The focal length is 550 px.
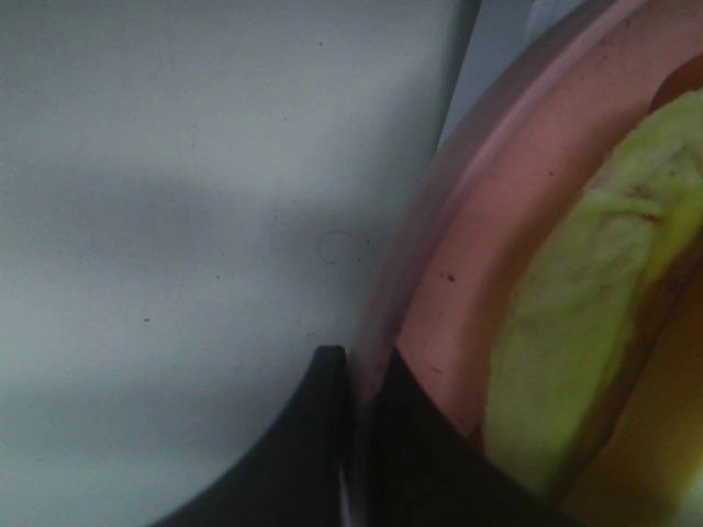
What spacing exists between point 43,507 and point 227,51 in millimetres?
170

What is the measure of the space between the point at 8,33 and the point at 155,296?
90mm

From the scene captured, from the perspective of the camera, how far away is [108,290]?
18.5 cm

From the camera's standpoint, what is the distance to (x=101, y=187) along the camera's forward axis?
6.93 inches

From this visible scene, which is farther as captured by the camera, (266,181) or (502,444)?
(266,181)

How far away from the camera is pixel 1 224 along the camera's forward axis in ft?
0.551

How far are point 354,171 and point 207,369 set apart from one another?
9.2 centimetres

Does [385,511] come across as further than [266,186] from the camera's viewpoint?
No

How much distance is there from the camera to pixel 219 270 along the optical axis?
0.648 ft

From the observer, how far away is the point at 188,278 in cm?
19.4

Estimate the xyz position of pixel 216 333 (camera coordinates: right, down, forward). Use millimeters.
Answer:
(-50, 33, 204)

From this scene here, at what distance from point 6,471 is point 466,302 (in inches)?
6.61

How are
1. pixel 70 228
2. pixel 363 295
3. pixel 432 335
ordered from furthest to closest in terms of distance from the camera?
pixel 363 295 > pixel 70 228 > pixel 432 335

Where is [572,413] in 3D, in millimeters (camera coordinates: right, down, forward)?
(51, 40, 128)

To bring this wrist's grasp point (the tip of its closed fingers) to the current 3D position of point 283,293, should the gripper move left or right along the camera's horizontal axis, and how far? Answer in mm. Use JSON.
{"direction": "left", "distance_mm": 26}

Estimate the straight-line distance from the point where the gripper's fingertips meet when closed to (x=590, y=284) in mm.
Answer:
57

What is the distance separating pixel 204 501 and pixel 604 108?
10.6cm

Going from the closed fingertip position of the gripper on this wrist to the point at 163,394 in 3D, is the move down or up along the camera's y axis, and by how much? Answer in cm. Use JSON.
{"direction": "down", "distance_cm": 2.4}

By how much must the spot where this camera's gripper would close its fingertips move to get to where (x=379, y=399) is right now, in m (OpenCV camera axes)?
(0.005, -0.005, -0.027)

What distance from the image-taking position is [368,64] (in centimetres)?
19.8

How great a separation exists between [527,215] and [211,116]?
0.111m

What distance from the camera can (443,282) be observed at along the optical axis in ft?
0.389

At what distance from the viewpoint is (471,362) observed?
0.411ft

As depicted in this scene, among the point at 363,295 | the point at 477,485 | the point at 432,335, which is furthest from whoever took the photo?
the point at 363,295

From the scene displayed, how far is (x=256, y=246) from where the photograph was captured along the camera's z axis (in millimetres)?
201

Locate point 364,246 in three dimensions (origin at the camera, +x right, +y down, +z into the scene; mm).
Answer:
(5, 1, 218)

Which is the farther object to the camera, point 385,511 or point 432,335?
point 432,335
